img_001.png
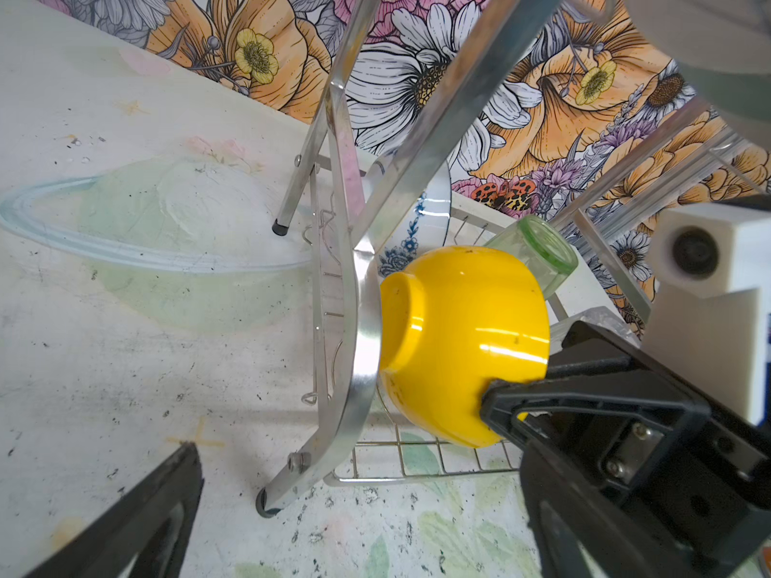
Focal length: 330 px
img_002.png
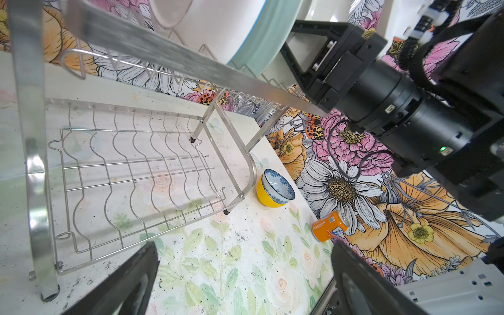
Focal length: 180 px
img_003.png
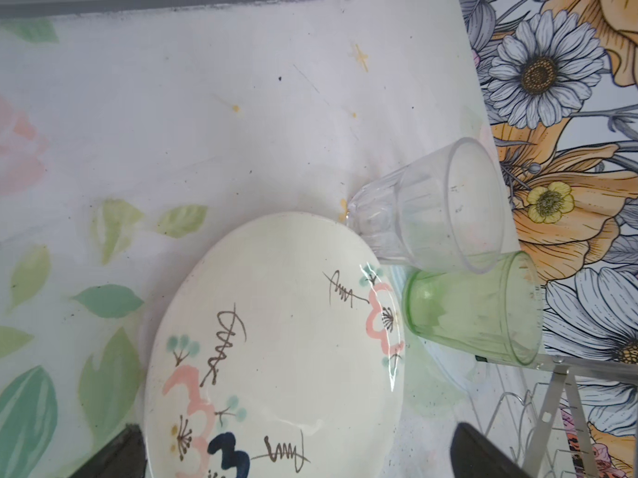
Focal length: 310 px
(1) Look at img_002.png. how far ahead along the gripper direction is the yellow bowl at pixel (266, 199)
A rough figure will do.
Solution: 352 mm
